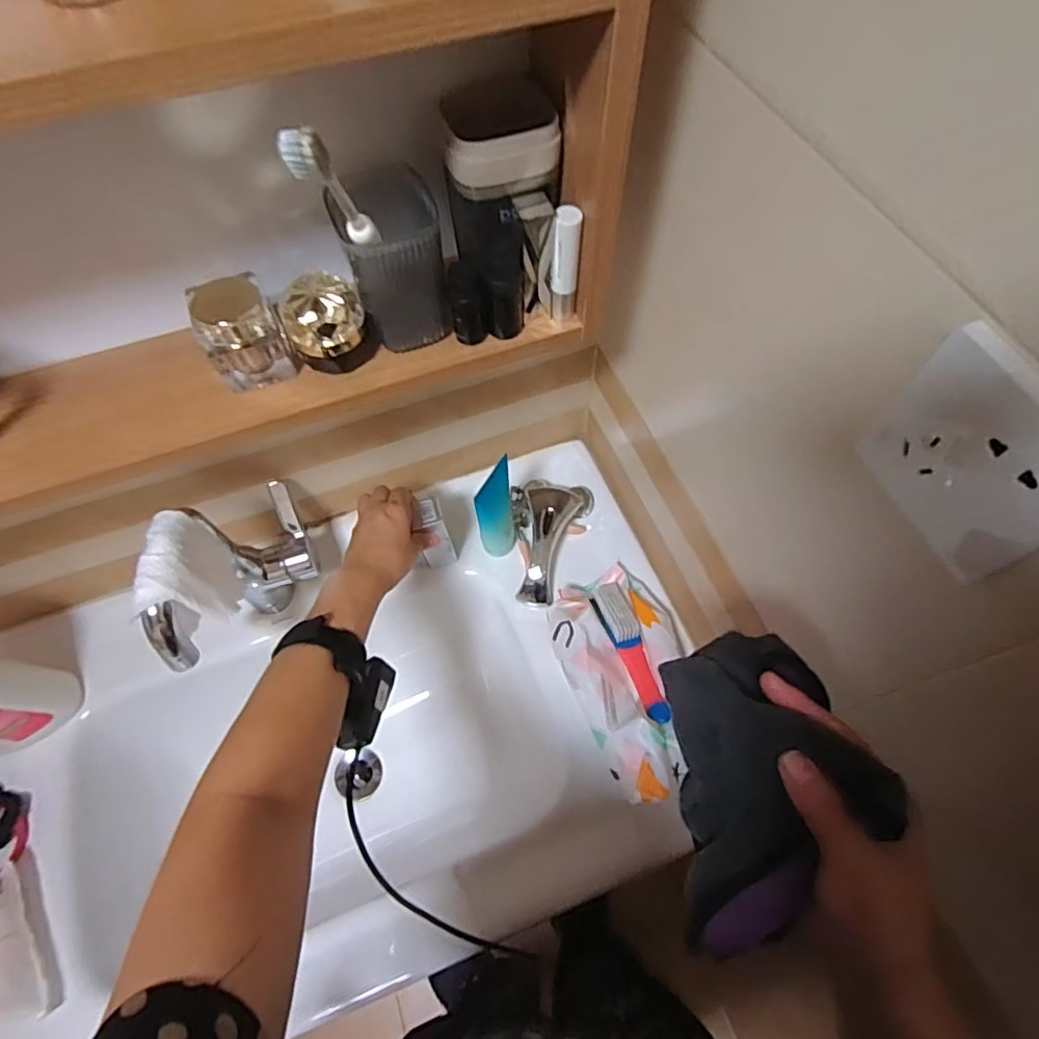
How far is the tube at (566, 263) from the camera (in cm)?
38.4
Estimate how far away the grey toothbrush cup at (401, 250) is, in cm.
36.5
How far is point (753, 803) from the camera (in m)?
0.27
